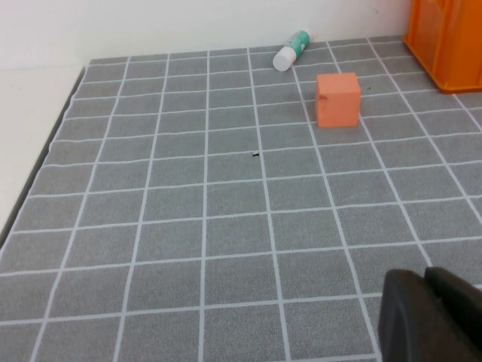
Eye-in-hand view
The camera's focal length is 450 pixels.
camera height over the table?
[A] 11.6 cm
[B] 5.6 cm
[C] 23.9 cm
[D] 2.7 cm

C

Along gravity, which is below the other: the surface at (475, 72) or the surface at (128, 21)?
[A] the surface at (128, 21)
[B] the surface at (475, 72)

B

